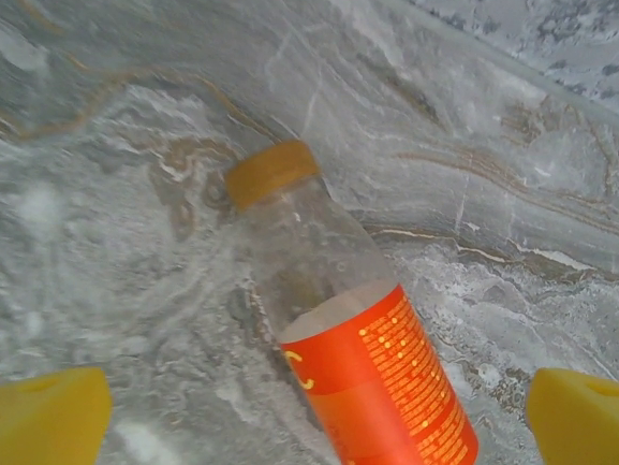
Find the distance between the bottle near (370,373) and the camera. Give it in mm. Around 157 mm
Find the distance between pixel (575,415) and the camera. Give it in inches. Around 3.0 in
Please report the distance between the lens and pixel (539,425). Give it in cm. Around 8.9 cm
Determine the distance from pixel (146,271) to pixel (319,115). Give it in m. Around 0.116 m
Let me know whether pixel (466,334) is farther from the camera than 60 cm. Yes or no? No
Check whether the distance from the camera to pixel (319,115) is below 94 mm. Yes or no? No
